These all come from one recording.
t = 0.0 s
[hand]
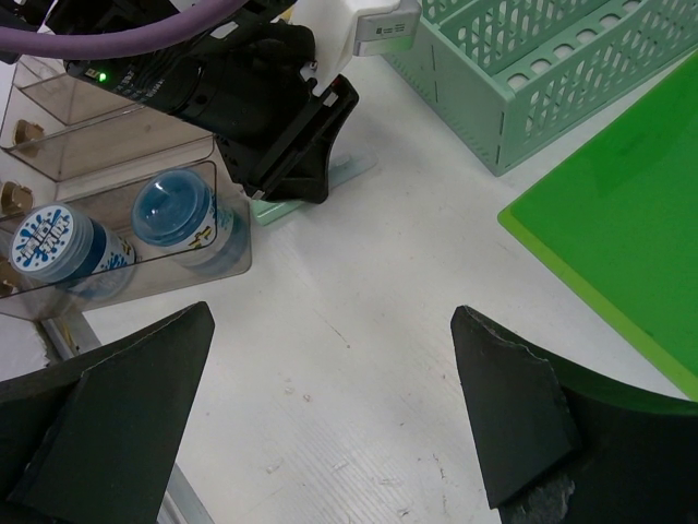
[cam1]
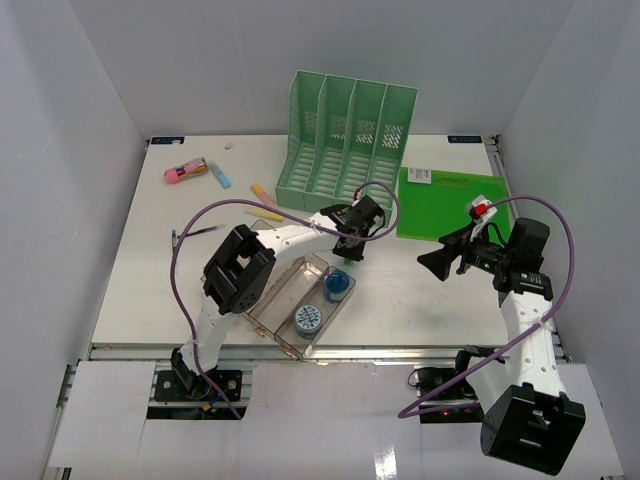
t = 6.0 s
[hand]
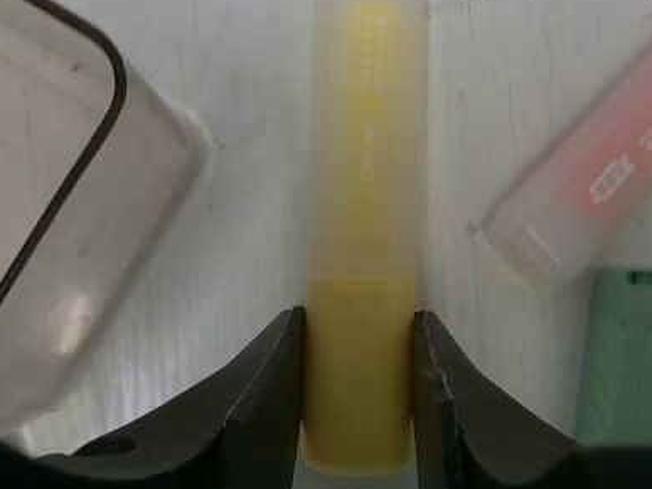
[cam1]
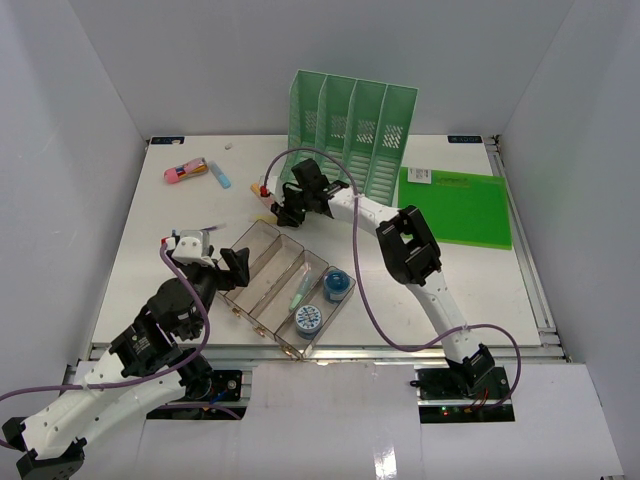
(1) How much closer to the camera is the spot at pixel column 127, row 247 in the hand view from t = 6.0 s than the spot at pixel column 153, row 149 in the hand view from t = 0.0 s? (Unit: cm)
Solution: 29.1 cm.
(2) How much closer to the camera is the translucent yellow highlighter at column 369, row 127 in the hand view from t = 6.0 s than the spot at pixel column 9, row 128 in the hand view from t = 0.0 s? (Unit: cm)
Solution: 27.7 cm.
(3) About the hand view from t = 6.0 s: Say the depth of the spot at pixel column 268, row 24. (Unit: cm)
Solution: 15.5 cm.
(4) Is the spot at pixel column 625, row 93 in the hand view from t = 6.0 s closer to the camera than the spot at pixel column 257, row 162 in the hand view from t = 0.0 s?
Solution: Yes.
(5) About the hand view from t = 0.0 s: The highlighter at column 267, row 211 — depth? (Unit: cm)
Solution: 36.4 cm.
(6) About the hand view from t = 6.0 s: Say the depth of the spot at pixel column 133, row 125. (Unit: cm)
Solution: 15.4 cm.
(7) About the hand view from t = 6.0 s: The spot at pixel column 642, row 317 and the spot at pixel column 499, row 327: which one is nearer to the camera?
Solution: The spot at pixel column 642, row 317.
